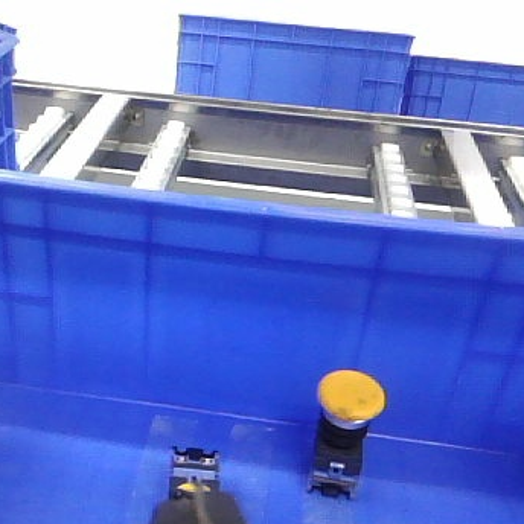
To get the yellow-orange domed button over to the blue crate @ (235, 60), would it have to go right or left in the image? left
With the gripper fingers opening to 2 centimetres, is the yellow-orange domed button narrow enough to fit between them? no
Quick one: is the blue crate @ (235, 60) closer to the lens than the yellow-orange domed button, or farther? farther
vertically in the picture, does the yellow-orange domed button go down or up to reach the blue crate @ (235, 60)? up
